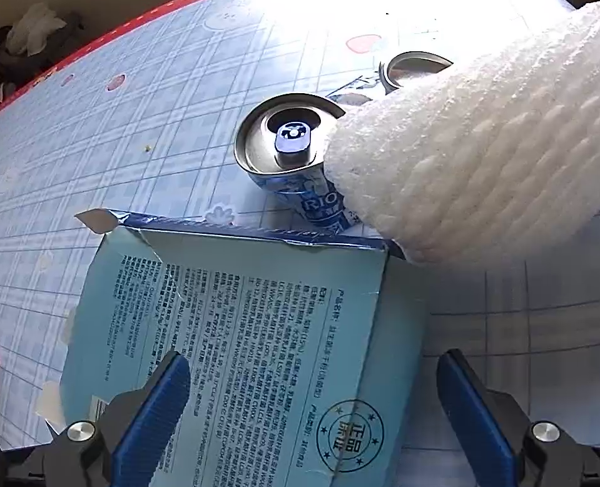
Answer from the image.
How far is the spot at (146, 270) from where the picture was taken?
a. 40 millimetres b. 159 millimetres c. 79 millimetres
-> b. 159 millimetres
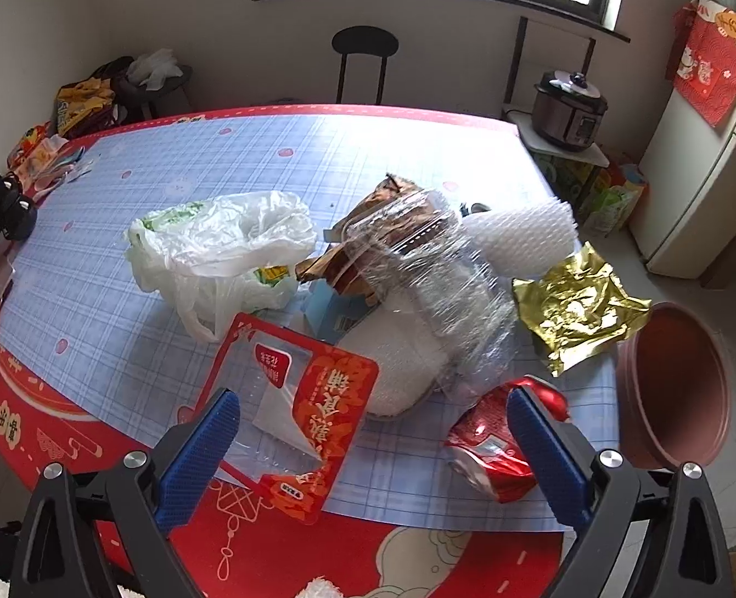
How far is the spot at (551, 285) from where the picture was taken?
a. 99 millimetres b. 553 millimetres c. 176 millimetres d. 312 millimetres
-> d. 312 millimetres
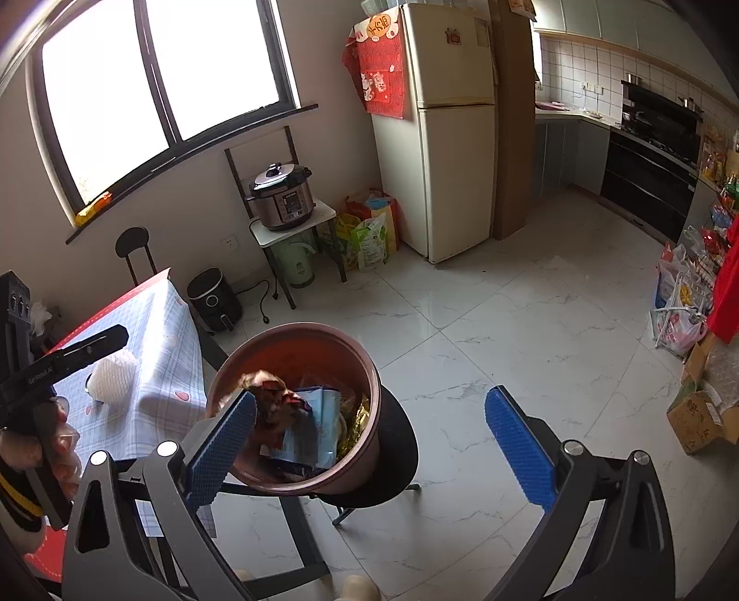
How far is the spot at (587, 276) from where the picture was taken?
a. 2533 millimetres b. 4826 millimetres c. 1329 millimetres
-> c. 1329 millimetres
